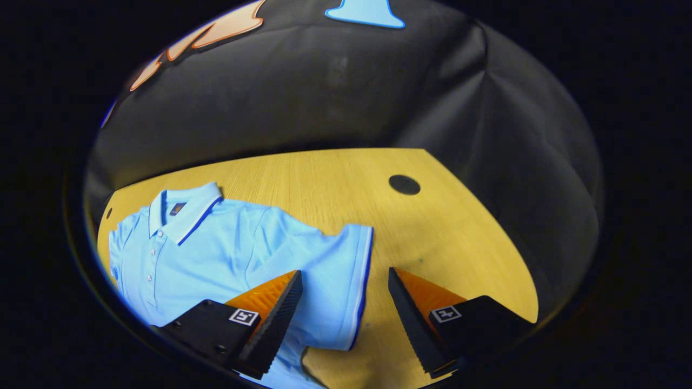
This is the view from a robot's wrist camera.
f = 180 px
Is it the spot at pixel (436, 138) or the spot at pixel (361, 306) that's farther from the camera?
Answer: Looking at the spot at pixel (436, 138) and the spot at pixel (361, 306), the one further back is the spot at pixel (436, 138).
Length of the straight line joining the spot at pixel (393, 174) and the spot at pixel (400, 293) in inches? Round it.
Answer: The real-world distance between the spot at pixel (393, 174) and the spot at pixel (400, 293) is approximately 9 inches.
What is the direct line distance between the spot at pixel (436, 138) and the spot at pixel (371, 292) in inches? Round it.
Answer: A straight line from the spot at pixel (436, 138) to the spot at pixel (371, 292) would be 19 inches long.
